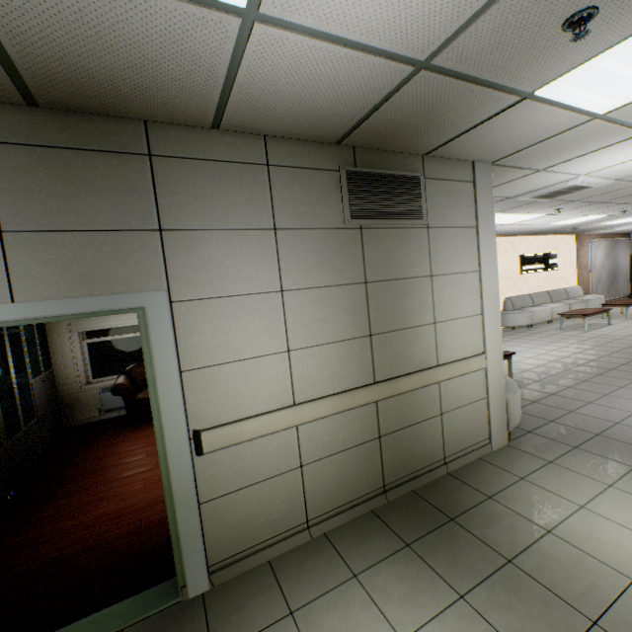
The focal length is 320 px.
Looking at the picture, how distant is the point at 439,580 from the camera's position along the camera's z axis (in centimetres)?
220

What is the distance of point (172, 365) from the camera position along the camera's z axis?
7.10 feet

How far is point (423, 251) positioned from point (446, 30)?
184 cm

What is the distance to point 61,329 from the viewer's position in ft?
19.4

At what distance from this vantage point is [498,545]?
7.95ft

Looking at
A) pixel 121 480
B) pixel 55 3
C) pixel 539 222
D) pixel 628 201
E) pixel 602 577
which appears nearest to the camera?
pixel 55 3

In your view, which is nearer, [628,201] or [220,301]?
[220,301]

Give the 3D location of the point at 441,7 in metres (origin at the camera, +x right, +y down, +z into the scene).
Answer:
(0.57, -1.39, 1.42)

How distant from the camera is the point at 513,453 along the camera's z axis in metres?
3.61

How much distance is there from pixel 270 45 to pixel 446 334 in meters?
2.86

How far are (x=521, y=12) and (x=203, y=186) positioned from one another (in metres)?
1.99

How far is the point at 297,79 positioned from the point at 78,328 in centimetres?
626

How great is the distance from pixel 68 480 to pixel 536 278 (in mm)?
15035

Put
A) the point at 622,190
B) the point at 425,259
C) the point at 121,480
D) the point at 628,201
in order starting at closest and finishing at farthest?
the point at 425,259 < the point at 121,480 < the point at 622,190 < the point at 628,201

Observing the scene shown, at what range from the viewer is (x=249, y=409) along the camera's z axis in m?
2.43

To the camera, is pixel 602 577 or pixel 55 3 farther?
pixel 602 577

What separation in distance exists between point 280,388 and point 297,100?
203 centimetres

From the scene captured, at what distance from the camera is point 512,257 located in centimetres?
1178

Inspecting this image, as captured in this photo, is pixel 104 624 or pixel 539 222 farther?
pixel 539 222

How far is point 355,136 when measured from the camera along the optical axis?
2.57 m

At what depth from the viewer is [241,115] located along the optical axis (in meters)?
2.10

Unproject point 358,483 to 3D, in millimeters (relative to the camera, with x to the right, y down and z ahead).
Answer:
(395, 1538, 2904)

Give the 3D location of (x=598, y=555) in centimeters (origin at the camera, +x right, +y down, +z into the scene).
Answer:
(202, 171, 225)
